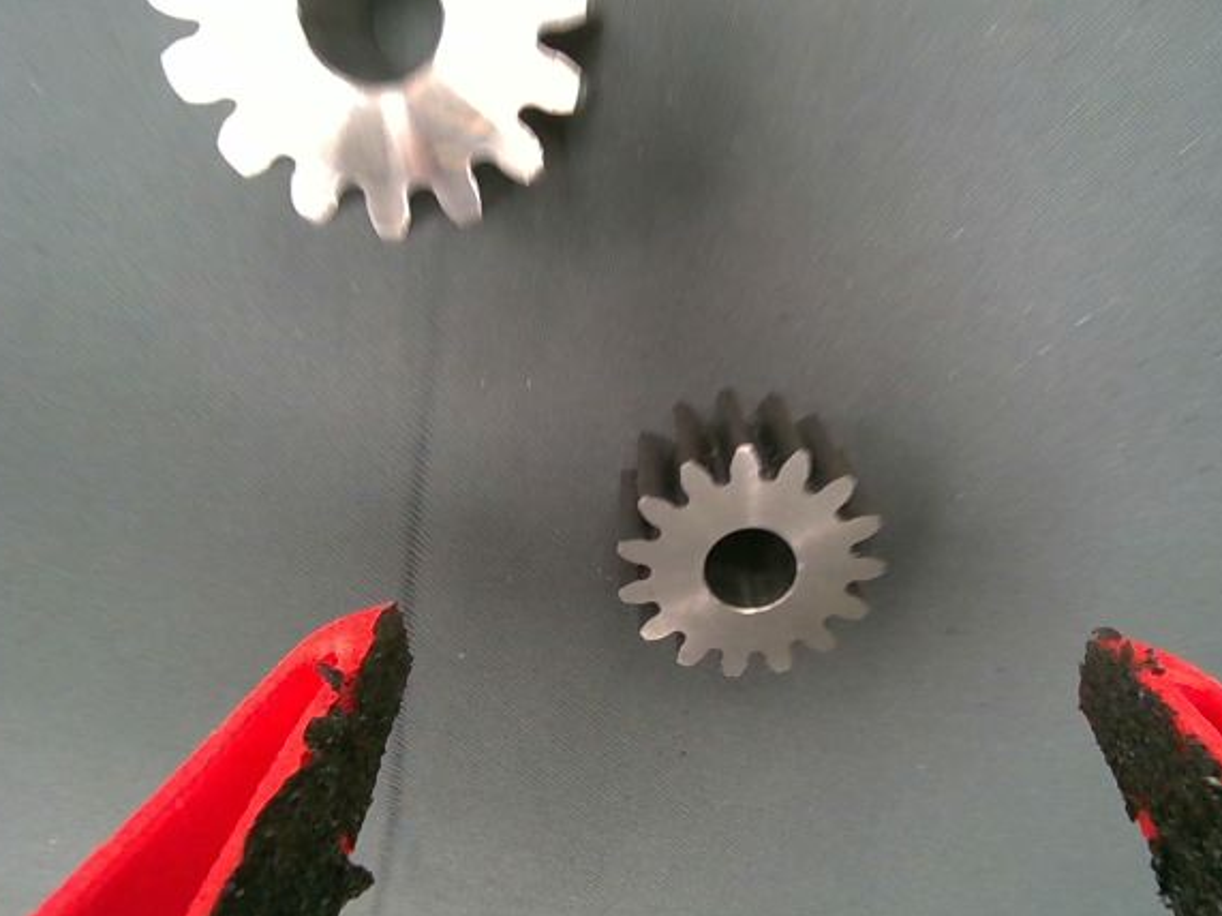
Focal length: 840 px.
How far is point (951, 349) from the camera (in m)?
0.15
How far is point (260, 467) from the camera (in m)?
0.15
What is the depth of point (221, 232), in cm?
13.3
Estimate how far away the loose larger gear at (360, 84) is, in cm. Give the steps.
Actual size ~ 4.7 cm
Opposite edges: (172, 84), (578, 84)
Apparent size = 578 - 172 = 406 px
Distance from the camera = focal length * actual size / apparent size = 840 * 4.7 / 406 = 9.7 cm
